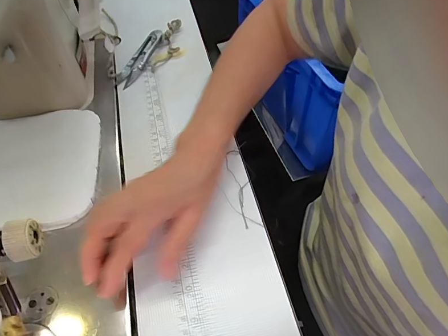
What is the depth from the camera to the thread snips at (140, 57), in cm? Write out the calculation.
Edge pixels: (158, 29), (118, 85)
Actual size parallel to the image plane ≈ 8.6 cm
Size in the image = sqrt((158 - 118)^2 + (85 - 29)^2) = 69 px
Focal length ≈ 340 px
Distance from the camera = focal length * actual size / size in the image = 340 * 8.6 / 69 = 42.4 cm
